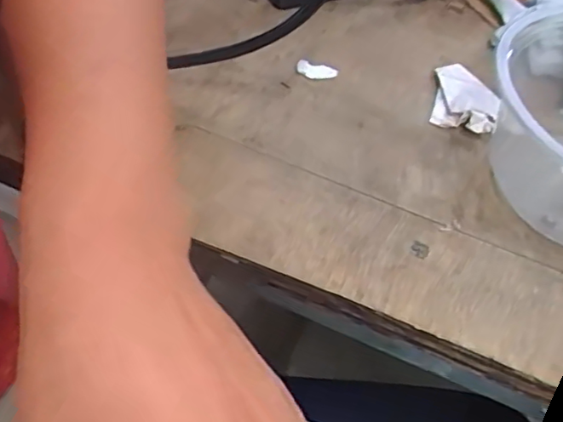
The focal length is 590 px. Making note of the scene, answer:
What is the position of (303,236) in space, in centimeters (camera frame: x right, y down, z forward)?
(0.9, 1.0, 23.9)

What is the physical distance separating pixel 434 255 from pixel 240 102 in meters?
0.115

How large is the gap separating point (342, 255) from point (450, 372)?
8.4 cm

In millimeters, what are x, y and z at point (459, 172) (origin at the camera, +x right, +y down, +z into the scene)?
(80, -17, 266)

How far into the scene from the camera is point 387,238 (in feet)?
0.794

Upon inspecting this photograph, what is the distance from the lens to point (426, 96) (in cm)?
29.9

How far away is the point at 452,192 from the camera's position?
262 millimetres

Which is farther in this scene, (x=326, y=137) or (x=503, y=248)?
(x=326, y=137)

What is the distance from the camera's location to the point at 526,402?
0.262 metres

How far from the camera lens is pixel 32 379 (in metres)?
0.141

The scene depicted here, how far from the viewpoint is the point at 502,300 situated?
8.98 inches

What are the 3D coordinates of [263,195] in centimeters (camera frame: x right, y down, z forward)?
(-0.8, -0.7, 24.9)

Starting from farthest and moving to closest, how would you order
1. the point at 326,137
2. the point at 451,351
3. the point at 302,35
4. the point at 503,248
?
the point at 302,35, the point at 326,137, the point at 503,248, the point at 451,351

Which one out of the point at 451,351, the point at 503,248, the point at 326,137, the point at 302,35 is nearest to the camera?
the point at 451,351

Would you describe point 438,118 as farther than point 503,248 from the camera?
Yes

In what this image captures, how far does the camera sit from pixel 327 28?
1.082 feet

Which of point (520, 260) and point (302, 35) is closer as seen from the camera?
point (520, 260)

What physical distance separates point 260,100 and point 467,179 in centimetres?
10.3

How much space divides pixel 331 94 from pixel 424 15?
0.097m

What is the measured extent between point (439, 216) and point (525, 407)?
3.75 inches

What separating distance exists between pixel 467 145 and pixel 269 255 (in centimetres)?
11.3

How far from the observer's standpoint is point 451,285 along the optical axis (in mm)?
229

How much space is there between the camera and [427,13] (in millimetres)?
347
